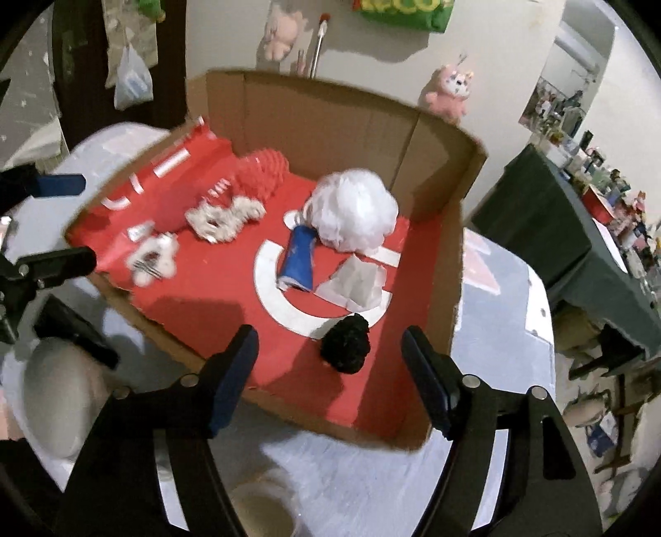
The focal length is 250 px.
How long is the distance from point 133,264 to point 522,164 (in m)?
1.267

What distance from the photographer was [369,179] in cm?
23.6

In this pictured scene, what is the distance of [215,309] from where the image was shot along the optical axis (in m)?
0.204

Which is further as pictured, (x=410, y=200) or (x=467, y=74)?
(x=467, y=74)

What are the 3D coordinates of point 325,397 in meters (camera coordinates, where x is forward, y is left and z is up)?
(0.178, 0.002, -0.103)

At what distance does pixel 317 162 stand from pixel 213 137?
0.166 m

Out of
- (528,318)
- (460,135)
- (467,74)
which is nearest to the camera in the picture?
(460,135)

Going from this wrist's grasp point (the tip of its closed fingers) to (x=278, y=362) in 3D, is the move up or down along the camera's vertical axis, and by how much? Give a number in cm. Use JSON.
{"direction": "down", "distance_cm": 4.1}

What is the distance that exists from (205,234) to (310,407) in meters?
0.185

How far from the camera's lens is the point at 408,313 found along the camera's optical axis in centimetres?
22.1

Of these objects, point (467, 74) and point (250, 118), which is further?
point (467, 74)

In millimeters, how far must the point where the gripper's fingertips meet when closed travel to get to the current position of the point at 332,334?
58

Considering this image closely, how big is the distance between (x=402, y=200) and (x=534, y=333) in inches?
9.87

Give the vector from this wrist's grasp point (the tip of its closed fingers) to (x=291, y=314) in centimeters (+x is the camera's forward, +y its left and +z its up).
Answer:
(8.5, 3.3, -0.7)

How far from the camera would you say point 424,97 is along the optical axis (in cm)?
85.1

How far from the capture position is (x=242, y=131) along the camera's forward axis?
30.2 cm

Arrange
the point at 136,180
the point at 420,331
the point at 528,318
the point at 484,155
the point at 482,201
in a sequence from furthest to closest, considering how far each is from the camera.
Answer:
the point at 482,201
the point at 528,318
the point at 136,180
the point at 484,155
the point at 420,331

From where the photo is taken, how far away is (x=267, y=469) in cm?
13.9

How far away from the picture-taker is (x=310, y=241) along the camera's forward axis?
250 millimetres

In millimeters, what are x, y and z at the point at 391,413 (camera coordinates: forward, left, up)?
(170, -49, -117)

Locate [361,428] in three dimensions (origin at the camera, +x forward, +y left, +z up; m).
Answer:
(0.163, -0.025, -0.125)

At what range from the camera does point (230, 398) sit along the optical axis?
0.075 metres

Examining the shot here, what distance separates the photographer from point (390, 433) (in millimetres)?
159

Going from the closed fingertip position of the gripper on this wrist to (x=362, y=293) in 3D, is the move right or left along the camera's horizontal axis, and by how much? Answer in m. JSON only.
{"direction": "right", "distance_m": 0.029}

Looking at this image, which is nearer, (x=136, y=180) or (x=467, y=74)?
(x=136, y=180)

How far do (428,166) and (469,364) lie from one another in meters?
0.213

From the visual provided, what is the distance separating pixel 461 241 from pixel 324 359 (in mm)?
148
